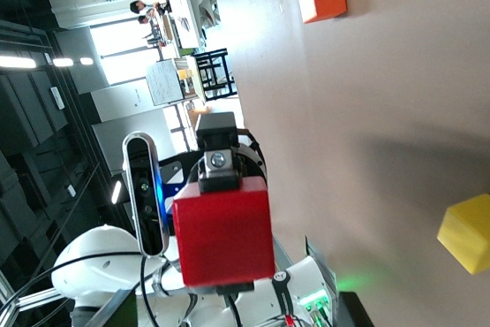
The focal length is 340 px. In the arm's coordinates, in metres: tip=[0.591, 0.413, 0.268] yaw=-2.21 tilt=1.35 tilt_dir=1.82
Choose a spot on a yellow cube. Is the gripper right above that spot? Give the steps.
Yellow cube: at (482, 232)
Spot straight below the gripper: right of the image
Gap right in the image: about -0.007 m
Gap up in the image: about -0.110 m
Image right, in the arm's axes = (cos(yaw), sin(yaw)) = (cos(-2.21), sin(-2.21)) = (-0.597, -0.803)
Image up, in the arm's axes = (-sin(yaw), cos(yaw)) = (0.803, -0.597)
Move = gap right * image right + gap up * image up = -0.007 * (-0.597, -0.803) + (-0.110) * (0.803, -0.597) = (-0.084, 0.071) m
Target = tip + move = (0.591, 0.413) + (-0.084, 0.071) = (0.507, 0.484) m
Length of the move = sqrt((-0.084)^2 + 0.071^2) = 0.110 m
Lined up (within 0.02 m)? 0.110 >= 0.02, so no
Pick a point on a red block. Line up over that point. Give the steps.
Red block: at (223, 234)
Spot straight below the gripper: right of the image
Gap right in the image: about -0.066 m
Gap up in the image: about -0.068 m
Image right, in the arm's axes = (cos(yaw), sin(yaw)) = (cos(-2.21), sin(-2.21)) = (-0.597, -0.803)
Image up, in the arm's axes = (-sin(yaw), cos(yaw)) = (0.803, -0.597)
Move = gap right * image right + gap up * image up = -0.066 * (-0.597, -0.803) + (-0.068) * (0.803, -0.597) = (-0.015, 0.094) m
Target = tip + move = (0.591, 0.413) + (-0.015, 0.094) = (0.576, 0.507) m
Length of the move = sqrt((-0.015)^2 + 0.094^2) = 0.095 m
Already lined up (within 0.02 m)? 0.095 >= 0.02, so no
